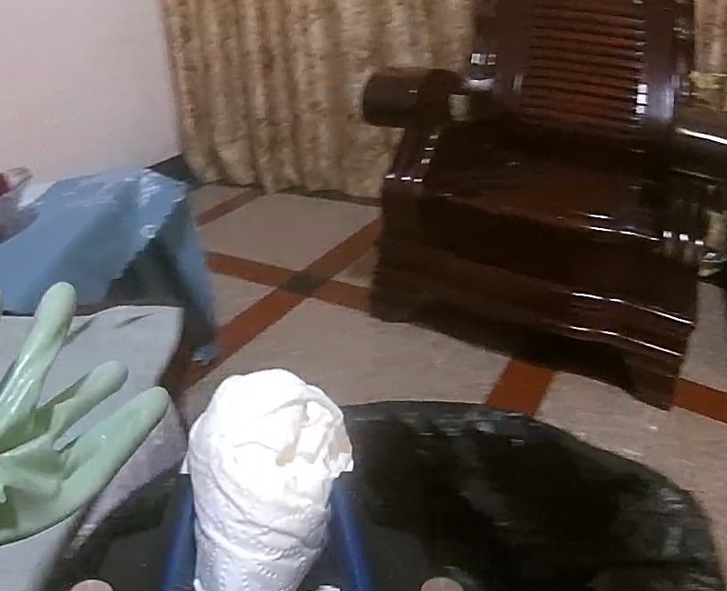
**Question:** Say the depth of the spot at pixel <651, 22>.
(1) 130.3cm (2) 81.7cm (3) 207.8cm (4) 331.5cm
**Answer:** (1) 130.3cm

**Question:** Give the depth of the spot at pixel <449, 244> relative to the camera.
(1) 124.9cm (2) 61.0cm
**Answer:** (1) 124.9cm

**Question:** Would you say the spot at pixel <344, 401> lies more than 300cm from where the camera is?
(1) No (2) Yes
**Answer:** (1) No

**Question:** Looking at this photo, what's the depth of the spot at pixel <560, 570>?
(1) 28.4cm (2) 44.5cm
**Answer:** (1) 28.4cm

